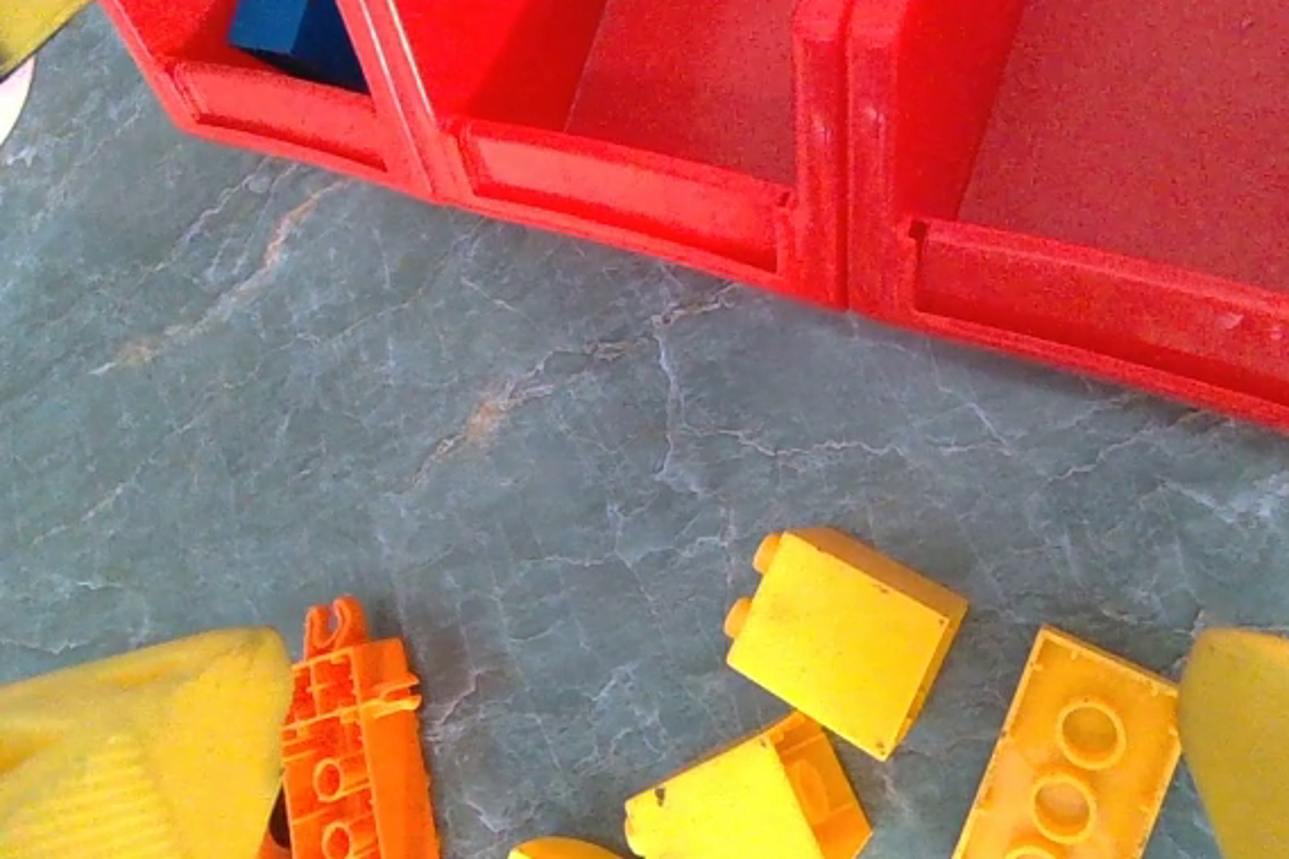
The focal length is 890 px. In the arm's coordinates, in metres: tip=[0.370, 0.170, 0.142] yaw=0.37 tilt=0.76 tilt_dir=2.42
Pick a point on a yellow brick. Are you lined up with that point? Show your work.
Yellow brick: at (843, 631)
Where the gripper would land if lowered vertically: (926, 601)
Offset right in the picture ≈ -0.018 m
Offset up in the picture ≈ -0.007 m
Picture right, in the arm's axes = (cos(yaw), sin(yaw)) = (cos(0.37), sin(0.37)) = (0.932, 0.362)
Picture up, in the arm's axes = (-sin(yaw), cos(yaw)) = (-0.362, 0.932)
Move = offset right · picture right + offset up · picture up = -0.018 · (0.932, 0.362) + (-0.007) · (-0.362, 0.932) = (-0.014, -0.013) m
Goal = tip + move = (0.370, 0.170) + (-0.014, -0.013) = (0.356, 0.157) m
Length of the move = √((-0.014)² + (-0.013)²) = 0.019 m
Lined up (within 0.02 m)? 0.019 < 0.02, so yes
